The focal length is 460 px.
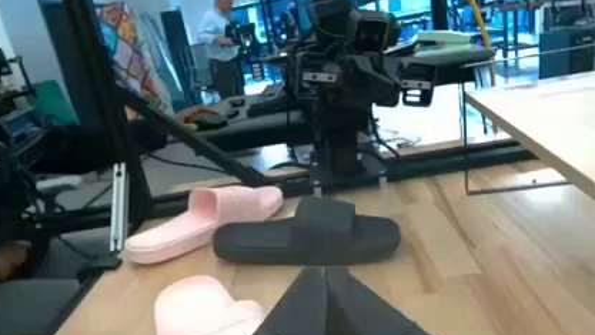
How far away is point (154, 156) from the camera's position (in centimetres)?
88.0

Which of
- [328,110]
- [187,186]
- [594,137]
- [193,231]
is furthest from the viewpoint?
[187,186]

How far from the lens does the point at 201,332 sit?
370 millimetres

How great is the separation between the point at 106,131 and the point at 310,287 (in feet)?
2.459

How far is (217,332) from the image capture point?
14.39 inches

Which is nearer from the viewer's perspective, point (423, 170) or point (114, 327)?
point (114, 327)

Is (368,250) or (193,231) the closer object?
(368,250)

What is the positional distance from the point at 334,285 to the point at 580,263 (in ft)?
1.543

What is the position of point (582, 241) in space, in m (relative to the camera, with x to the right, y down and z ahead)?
(0.307, 0.080, 0.501)

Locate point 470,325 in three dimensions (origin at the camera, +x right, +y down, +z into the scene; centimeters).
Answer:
(15.2, 14.0, 40.4)

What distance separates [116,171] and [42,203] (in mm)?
252

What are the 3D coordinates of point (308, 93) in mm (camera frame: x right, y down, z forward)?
(13, -93, 595)

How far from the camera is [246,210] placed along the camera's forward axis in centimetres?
69.1

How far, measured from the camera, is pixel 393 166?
793 millimetres

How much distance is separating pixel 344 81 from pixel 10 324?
505mm

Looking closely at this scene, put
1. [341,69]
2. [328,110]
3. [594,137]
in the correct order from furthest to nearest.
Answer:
1. [328,110]
2. [341,69]
3. [594,137]

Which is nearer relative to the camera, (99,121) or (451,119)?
(99,121)

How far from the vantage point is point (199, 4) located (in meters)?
3.940

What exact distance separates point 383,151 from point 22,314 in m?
0.617

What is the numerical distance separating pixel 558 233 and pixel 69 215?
80.0 cm

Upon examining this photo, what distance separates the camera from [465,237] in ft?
1.826

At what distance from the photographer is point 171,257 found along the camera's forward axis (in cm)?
64.0

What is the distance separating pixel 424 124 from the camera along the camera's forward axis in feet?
3.191
